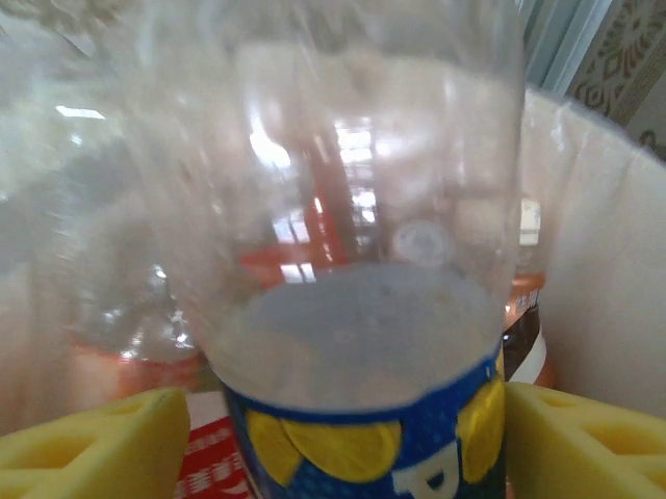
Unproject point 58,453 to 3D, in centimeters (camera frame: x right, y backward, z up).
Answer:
(-4.9, -7.1, -3.6)

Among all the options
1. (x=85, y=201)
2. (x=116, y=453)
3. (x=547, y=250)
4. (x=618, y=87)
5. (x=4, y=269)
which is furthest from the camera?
(x=618, y=87)

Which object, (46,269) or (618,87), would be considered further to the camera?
(618,87)

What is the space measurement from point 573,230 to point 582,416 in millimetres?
129

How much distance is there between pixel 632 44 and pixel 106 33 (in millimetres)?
298

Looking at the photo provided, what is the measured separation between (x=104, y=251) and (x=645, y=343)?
226 millimetres

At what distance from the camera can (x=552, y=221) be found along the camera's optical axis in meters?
0.187

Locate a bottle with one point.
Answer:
(354, 260)

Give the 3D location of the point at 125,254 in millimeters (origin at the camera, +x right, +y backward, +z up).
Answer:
(-94, -181, -2)

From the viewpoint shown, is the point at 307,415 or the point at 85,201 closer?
the point at 307,415

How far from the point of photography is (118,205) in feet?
0.576

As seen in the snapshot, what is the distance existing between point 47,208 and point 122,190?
1.25 inches

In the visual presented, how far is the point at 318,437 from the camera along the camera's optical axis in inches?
2.57

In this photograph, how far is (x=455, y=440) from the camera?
67mm

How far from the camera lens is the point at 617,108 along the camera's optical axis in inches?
9.78

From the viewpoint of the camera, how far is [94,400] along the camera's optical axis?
17.1 cm

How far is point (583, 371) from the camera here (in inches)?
7.47

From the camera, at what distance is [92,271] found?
17.2 cm
